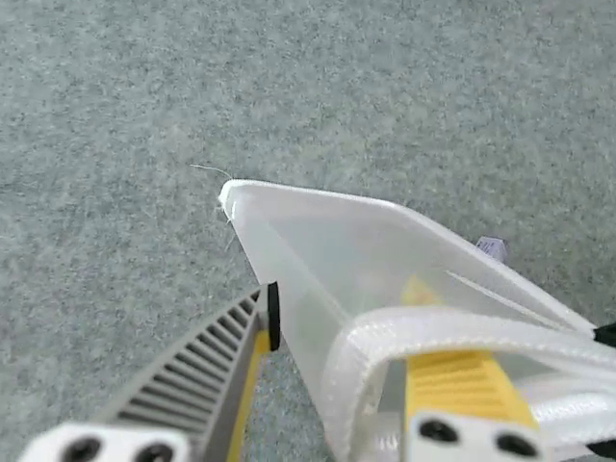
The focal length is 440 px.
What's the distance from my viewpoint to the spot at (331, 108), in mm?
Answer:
Close to 315 millimetres.
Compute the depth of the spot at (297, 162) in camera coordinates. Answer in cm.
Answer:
It's 30 centimetres away.
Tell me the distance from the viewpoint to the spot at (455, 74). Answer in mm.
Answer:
Roughly 349 millimetres.
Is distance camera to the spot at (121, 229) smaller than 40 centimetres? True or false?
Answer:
true
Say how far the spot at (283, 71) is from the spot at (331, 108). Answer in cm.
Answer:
Close to 4 centimetres.
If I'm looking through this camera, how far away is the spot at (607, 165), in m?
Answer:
I'd estimate 0.35 metres.
